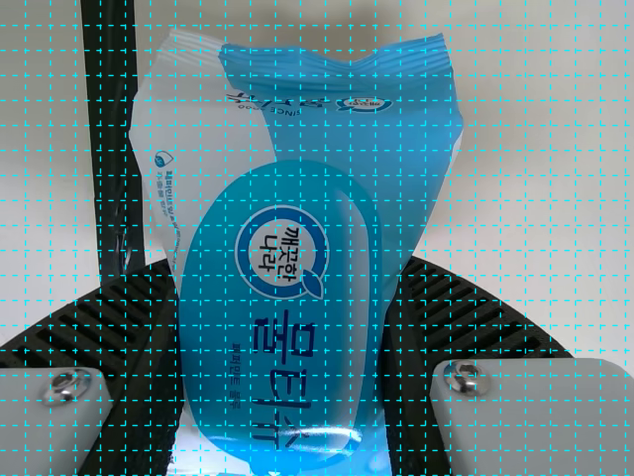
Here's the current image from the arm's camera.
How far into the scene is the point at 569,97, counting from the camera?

Approx. 153 millimeters

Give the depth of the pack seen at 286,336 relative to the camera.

Approx. 84 millimeters

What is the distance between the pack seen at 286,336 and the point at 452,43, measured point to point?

Approx. 128 millimeters

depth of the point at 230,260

Approx. 84 millimeters

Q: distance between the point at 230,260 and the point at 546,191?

Approx. 139 millimeters

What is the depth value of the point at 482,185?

Approx. 158 millimeters

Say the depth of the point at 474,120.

Approx. 153 millimeters

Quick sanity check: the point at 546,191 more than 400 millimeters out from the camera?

No

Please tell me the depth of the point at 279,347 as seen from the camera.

Approx. 85 millimeters

